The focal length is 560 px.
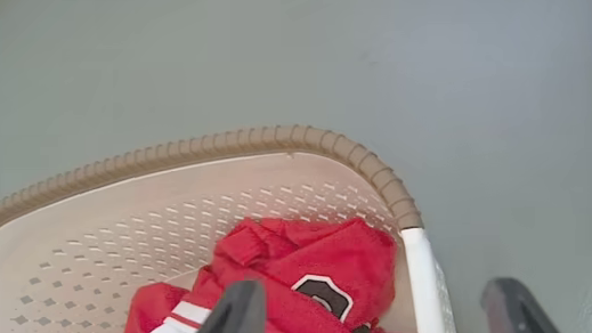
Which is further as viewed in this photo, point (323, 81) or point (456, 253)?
point (323, 81)

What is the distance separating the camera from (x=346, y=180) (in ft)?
0.841

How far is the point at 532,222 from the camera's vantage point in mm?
309

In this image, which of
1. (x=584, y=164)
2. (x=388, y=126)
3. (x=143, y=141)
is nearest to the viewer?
(x=584, y=164)

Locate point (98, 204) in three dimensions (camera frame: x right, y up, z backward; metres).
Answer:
(-0.106, -0.022, -0.311)

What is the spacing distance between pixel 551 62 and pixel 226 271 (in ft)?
0.758

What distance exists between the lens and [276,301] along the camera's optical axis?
0.305m

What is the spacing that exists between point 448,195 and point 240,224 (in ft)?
0.419

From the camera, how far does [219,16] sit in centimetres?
47.1

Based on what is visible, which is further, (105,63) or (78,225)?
(105,63)

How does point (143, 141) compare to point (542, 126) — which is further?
point (143, 141)

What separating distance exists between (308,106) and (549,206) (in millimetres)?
179

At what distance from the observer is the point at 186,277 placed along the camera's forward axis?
377 millimetres

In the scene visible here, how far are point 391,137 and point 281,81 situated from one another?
0.331 feet

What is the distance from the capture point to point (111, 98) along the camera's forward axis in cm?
50.2

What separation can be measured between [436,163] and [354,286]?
0.101 m

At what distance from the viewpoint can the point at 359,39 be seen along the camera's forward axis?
40.3cm

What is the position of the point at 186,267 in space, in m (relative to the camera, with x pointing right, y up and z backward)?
(-0.073, -0.068, -0.374)

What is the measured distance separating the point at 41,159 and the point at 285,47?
0.249 metres

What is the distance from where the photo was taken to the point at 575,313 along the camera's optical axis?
28.4 cm

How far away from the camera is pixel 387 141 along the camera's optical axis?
0.368 m

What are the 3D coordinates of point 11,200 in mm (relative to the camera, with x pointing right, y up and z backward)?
(-152, -19, -315)

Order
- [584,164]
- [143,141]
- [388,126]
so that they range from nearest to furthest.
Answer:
1. [584,164]
2. [388,126]
3. [143,141]
